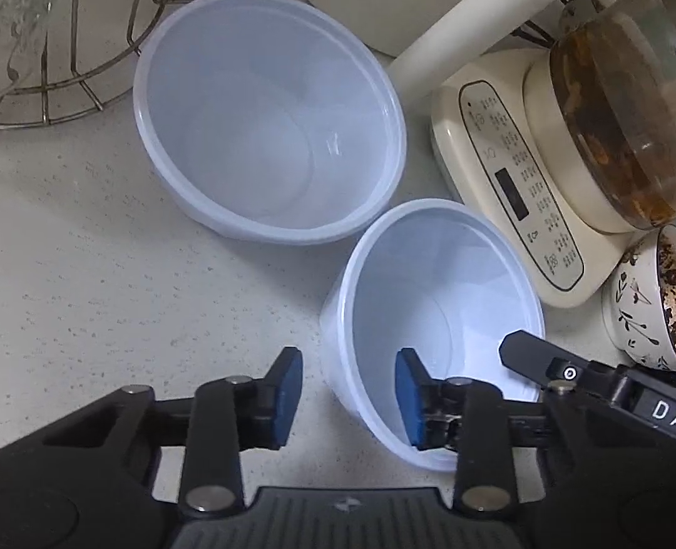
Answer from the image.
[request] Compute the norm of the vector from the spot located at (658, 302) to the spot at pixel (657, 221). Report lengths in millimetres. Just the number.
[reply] 56
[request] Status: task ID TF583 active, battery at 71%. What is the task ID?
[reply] TF583
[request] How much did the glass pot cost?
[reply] I can't tell from the photo.
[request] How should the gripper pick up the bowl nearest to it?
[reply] Close the fingers gently on either side of its rim wall, then lift it slowly so it doesn't slip or knock the things beside it.
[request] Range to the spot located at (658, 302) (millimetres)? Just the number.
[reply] 271
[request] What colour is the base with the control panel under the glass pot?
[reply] The base is cream coloured.
